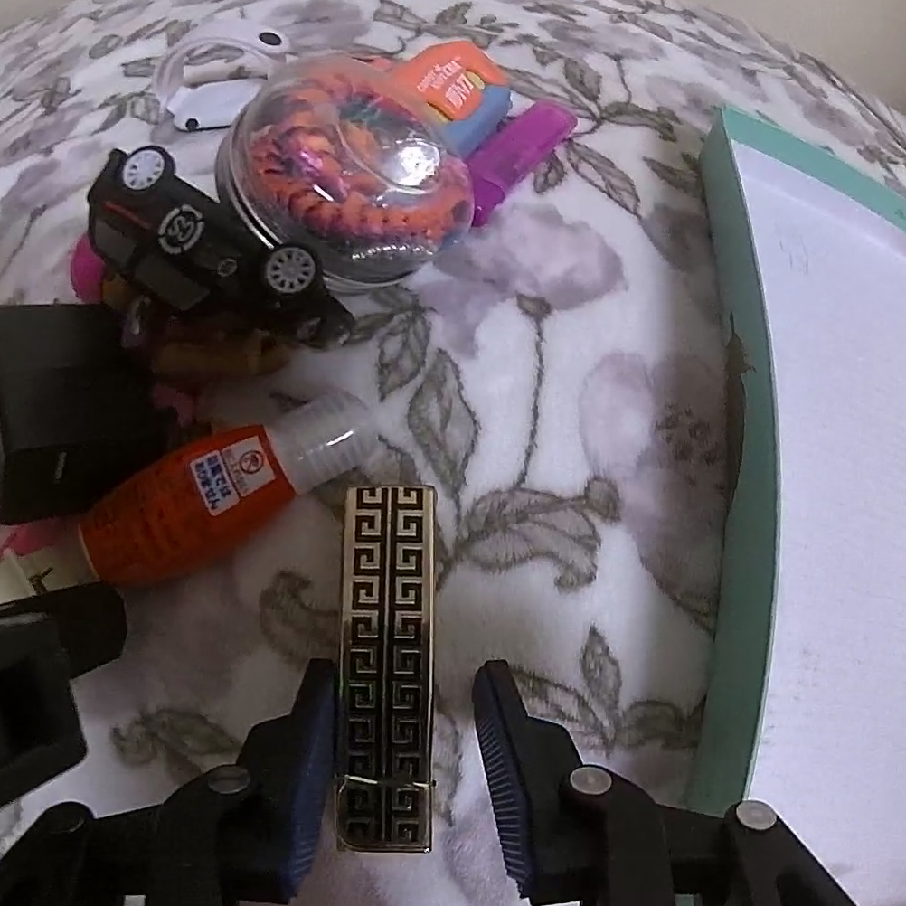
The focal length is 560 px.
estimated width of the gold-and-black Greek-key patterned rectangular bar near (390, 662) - 1.9 centimeters
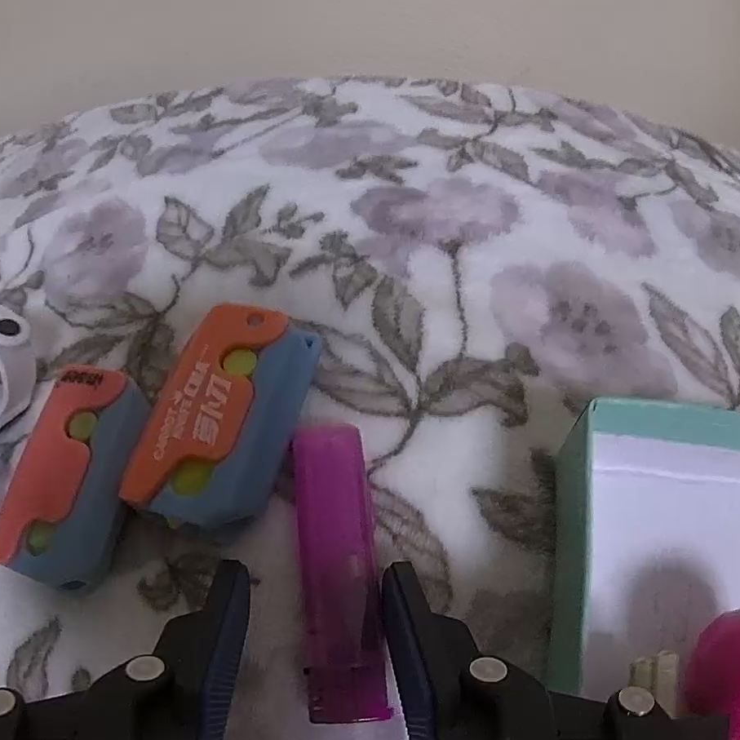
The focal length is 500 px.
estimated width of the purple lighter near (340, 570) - 1.9 centimeters
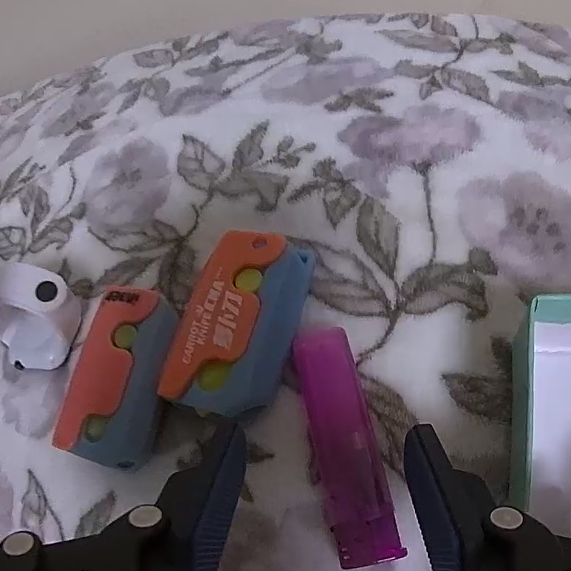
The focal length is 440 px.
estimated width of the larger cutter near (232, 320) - 4.1 centimeters
